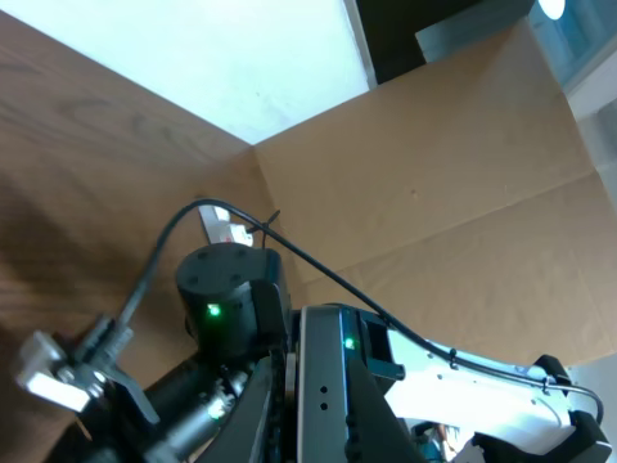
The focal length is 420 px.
The point at (552, 296) and the point at (133, 327) differ in depth, and the closer of them is the point at (133, 327).
The estimated depth of the point at (436, 125) from the camera is 1030 mm.
The image puts the point at (157, 300) at a depth of 542 mm.
The distance between the lens and the point at (594, 112) is 2875 mm.
